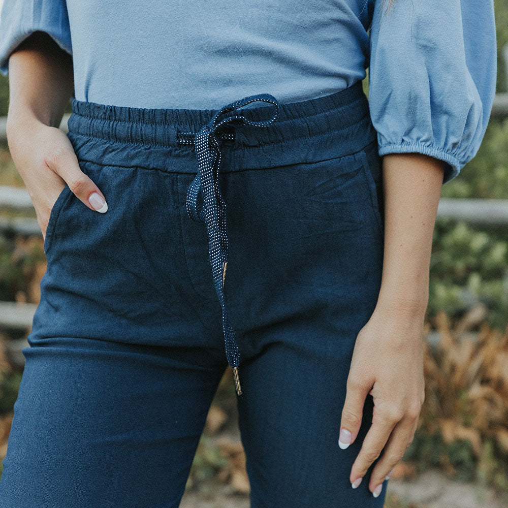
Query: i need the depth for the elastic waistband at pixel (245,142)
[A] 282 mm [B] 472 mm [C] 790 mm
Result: C
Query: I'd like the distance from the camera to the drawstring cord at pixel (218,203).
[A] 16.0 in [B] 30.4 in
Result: B
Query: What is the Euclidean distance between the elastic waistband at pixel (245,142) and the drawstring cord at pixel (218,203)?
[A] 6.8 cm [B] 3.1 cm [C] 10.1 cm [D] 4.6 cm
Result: A
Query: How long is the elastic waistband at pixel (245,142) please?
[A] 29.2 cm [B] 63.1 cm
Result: A
